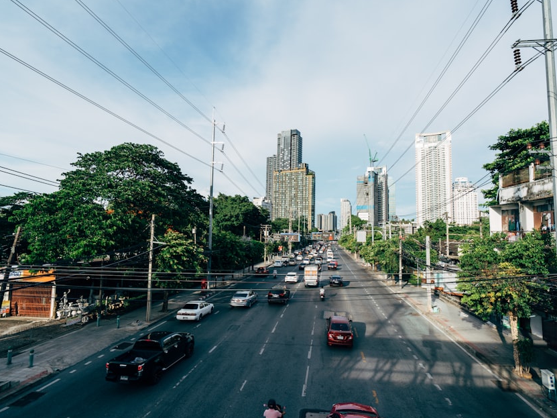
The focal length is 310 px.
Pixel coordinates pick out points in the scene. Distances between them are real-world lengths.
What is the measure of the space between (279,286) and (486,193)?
2760 centimetres

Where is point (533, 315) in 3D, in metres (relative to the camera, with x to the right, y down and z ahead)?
(16.49, 6.85, 19.14)

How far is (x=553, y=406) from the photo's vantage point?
11924 millimetres

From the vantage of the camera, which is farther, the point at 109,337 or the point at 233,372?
the point at 109,337

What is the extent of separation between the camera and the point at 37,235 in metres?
23.9

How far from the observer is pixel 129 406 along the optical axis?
1274 cm

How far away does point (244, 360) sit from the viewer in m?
17.4

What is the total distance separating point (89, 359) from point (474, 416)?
1902cm

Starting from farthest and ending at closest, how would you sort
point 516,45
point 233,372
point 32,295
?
point 32,295 → point 233,372 → point 516,45

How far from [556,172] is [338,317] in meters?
14.7

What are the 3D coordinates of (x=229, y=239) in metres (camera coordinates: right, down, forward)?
(-6.82, 4.33, 45.40)

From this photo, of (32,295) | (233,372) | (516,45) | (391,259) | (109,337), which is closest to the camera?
(516,45)

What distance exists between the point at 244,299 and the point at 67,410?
18.9 m

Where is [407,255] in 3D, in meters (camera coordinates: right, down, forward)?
(17.11, 6.21, 40.31)

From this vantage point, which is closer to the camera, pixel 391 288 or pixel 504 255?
pixel 504 255

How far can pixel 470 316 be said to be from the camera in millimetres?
27661

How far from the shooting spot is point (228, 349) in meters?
19.2

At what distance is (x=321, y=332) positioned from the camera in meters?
22.7

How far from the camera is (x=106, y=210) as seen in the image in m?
31.2

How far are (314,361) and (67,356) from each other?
13.9 meters

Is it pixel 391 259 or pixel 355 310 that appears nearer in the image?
pixel 355 310

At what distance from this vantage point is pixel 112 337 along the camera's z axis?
22.0 m

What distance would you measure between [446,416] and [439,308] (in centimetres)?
2181
